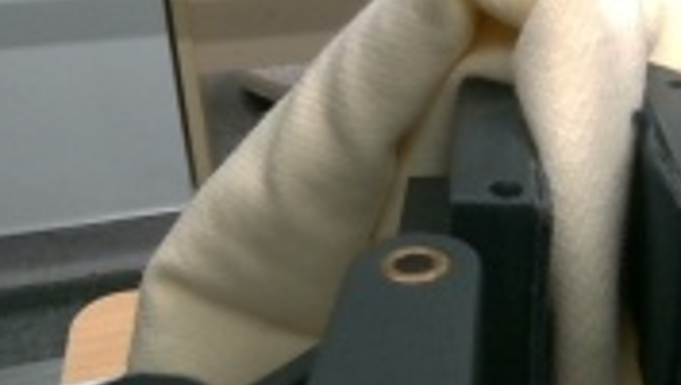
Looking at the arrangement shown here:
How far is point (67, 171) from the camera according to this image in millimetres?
1517

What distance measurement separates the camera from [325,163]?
119 mm

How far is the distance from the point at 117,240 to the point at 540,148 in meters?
1.560

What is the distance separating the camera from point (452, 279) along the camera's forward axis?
0.070 meters

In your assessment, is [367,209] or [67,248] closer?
[367,209]

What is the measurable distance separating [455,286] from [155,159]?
4.909ft

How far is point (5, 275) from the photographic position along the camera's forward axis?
1.600m

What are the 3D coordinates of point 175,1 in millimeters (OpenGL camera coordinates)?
(-262, 310, -1389)

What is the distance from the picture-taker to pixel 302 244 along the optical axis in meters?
0.131

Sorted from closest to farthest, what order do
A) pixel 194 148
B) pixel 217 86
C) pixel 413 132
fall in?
1. pixel 413 132
2. pixel 194 148
3. pixel 217 86

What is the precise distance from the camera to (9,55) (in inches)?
55.08

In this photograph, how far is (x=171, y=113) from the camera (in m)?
1.487

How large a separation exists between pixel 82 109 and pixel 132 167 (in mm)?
133

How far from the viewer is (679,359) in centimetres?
7.9

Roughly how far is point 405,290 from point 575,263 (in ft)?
0.083

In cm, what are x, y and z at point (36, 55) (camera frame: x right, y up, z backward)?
(-47.1, 22.1, -140.4)

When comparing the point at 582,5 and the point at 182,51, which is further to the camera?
the point at 182,51

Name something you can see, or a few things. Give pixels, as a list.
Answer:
- cloth (444, 102)
